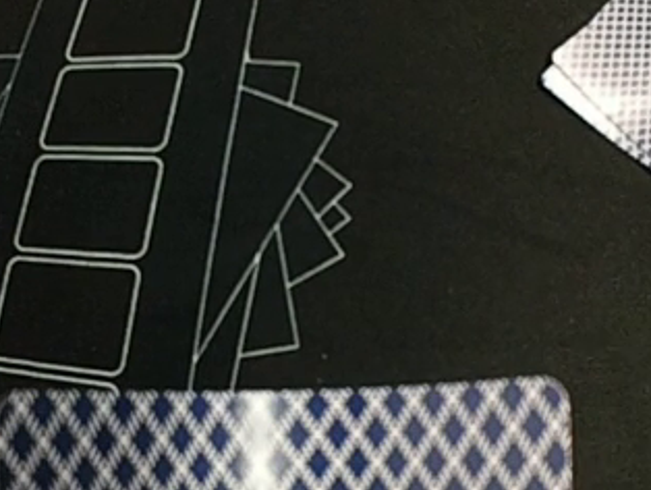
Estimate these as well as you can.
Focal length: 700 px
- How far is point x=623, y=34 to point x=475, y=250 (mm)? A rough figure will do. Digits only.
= 94
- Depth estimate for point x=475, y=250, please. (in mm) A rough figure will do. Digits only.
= 192
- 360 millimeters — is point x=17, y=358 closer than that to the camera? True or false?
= True.
